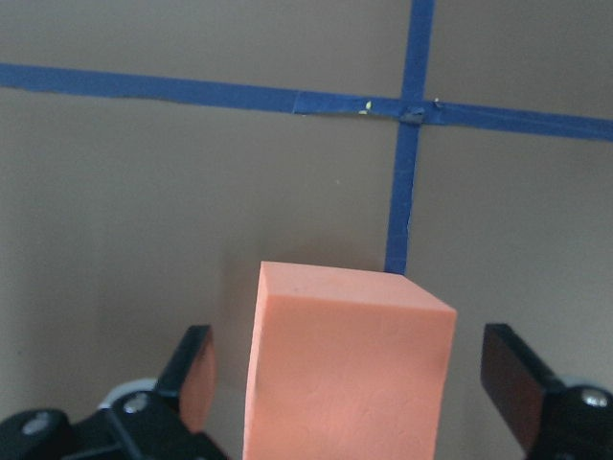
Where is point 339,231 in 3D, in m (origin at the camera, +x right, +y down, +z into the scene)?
(0.011, 0.001, 0.195)

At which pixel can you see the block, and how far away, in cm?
(346,369), 13.8 cm

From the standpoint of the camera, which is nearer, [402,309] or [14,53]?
[402,309]

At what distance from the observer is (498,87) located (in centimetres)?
19.7

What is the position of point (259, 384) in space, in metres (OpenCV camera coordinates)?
(-0.017, 0.048, 0.137)

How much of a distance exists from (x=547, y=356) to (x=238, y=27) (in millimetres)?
204

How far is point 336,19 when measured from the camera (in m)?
0.187

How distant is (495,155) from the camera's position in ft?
0.656

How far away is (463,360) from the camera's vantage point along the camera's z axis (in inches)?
8.18

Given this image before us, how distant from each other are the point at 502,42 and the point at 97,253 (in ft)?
0.641

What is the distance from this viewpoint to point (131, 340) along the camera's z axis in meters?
0.190

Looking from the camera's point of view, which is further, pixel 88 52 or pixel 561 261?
pixel 561 261

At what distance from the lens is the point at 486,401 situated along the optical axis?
0.692ft

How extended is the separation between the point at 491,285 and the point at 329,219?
0.081m

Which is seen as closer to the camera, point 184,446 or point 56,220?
point 184,446

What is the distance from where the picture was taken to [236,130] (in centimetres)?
18.7

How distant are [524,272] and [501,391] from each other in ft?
0.304

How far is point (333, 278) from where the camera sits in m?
0.171
